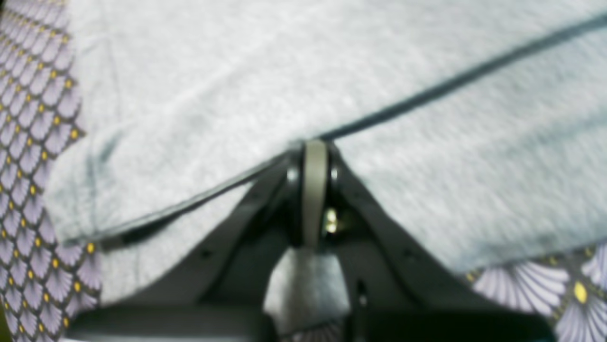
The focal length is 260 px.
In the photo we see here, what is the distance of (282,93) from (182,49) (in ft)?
0.231

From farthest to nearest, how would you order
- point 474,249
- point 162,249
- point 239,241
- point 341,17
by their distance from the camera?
1. point 162,249
2. point 341,17
3. point 474,249
4. point 239,241

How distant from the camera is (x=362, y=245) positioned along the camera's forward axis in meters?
0.077

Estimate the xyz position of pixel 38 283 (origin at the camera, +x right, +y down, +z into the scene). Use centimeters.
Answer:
(-18.6, 7.6, 17.3)

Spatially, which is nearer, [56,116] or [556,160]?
[556,160]

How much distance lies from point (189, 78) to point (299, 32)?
0.209 feet

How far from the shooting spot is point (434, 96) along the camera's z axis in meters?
0.097

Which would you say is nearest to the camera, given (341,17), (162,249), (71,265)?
(341,17)

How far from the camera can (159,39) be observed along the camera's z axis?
149 mm

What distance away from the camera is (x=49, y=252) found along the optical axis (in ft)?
0.561

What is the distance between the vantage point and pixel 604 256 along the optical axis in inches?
3.16

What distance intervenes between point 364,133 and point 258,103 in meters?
0.051

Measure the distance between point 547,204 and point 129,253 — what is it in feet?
0.611

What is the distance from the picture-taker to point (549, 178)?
81mm

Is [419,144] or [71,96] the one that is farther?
[71,96]

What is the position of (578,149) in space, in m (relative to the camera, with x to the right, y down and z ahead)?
(0.085, -0.007, 0.080)

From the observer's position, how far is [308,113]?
111 millimetres

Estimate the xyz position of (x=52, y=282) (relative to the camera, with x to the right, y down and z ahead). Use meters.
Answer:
(-0.170, 0.072, 0.168)

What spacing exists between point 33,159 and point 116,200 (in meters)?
0.114

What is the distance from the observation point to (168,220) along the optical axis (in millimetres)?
133

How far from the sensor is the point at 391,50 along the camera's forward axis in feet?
0.335

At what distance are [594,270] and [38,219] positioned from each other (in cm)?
29.8

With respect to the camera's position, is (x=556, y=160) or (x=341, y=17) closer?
(x=556, y=160)
